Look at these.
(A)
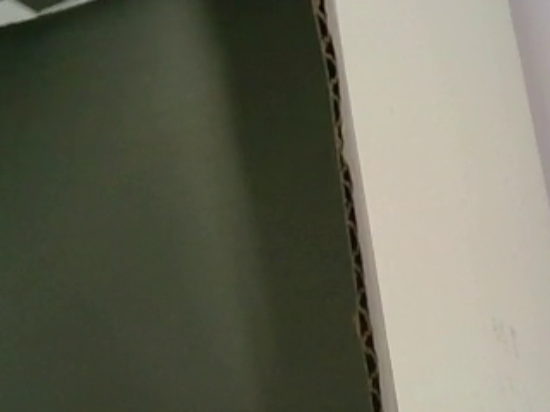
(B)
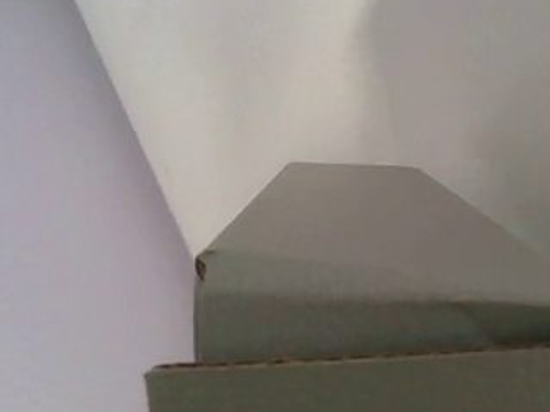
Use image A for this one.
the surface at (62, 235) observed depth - 12.1 centimeters
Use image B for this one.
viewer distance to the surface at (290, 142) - 32.7 centimeters
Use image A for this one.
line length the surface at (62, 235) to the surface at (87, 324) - 1.6 centimeters
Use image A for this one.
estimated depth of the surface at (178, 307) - 11.6 centimeters
